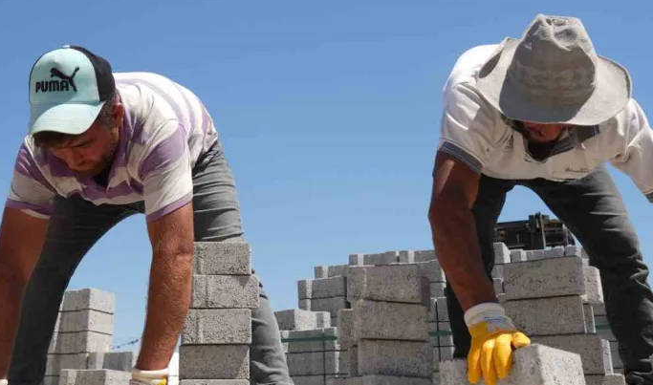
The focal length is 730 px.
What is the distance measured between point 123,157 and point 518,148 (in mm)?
1913

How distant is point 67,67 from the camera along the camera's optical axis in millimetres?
3358

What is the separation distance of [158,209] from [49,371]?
727 cm

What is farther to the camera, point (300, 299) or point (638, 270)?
point (300, 299)

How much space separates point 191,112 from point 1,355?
160 centimetres

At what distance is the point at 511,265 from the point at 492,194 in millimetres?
526

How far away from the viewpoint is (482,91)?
335cm

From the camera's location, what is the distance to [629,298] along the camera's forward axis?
3850 millimetres

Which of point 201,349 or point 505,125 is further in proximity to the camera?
point 201,349

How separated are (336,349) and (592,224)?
679cm

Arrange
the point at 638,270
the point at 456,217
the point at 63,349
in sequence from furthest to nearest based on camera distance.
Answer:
the point at 63,349 > the point at 638,270 > the point at 456,217

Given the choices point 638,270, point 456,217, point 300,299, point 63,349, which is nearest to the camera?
point 456,217

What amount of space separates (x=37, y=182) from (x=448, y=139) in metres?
2.13

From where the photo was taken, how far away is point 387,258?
14141mm

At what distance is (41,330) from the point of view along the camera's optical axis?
4224 millimetres

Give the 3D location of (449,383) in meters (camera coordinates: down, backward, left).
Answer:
(0.82, -3.10, -0.53)

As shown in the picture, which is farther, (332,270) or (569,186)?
(332,270)

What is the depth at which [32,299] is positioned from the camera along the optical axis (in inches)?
165

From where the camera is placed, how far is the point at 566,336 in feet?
13.1

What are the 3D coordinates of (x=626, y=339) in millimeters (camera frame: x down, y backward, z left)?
(789, -3855, -1610)

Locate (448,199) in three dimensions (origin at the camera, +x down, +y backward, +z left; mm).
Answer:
(30, -3269, -551)

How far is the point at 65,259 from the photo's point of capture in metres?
4.27

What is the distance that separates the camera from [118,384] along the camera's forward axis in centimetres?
732
